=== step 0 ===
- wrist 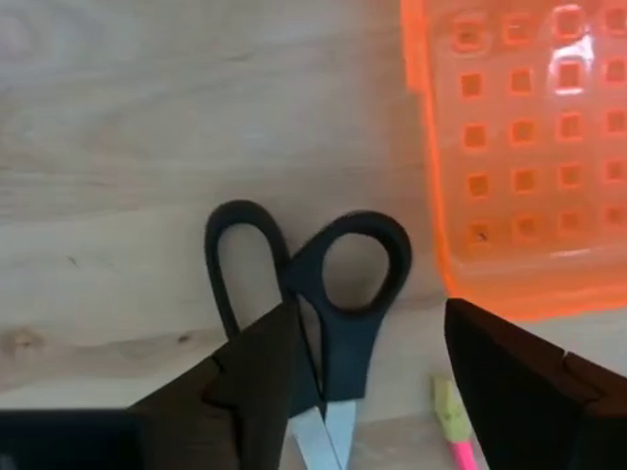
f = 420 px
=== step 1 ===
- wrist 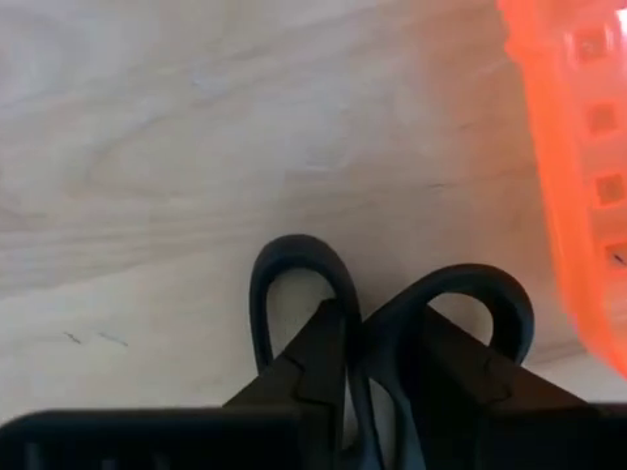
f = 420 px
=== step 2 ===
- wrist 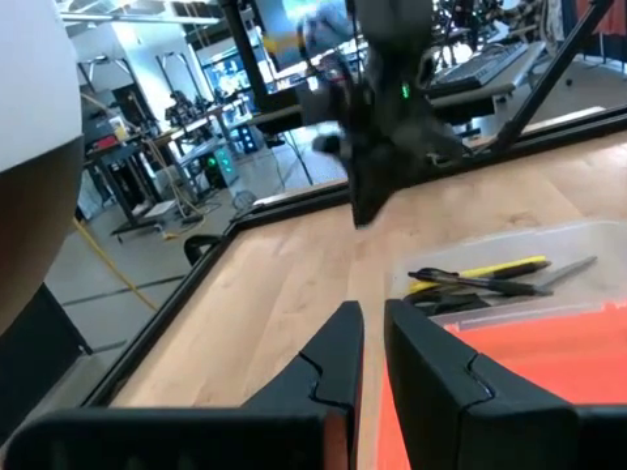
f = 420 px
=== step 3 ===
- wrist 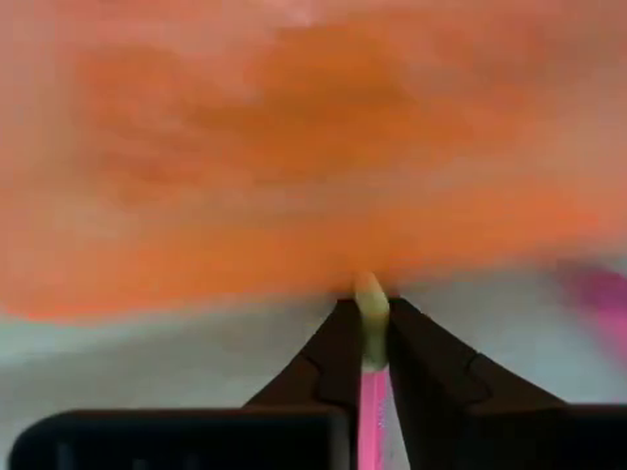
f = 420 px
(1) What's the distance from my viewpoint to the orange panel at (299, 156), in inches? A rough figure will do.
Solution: 4
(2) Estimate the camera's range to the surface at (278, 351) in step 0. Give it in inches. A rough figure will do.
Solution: 3
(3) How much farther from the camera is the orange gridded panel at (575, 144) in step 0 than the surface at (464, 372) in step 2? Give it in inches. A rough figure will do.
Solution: 3
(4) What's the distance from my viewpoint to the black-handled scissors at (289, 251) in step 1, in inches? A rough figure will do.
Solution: 4
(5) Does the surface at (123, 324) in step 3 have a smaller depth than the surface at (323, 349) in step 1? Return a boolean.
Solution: false
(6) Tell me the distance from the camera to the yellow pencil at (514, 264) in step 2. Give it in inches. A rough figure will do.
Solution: 16
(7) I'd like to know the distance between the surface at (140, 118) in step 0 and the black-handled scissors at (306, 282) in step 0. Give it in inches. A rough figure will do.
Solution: 3
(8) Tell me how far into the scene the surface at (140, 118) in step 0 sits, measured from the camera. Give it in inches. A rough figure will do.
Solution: 6
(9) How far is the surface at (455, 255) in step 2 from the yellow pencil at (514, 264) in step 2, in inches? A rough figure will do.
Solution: 3
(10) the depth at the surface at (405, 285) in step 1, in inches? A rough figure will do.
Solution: 4
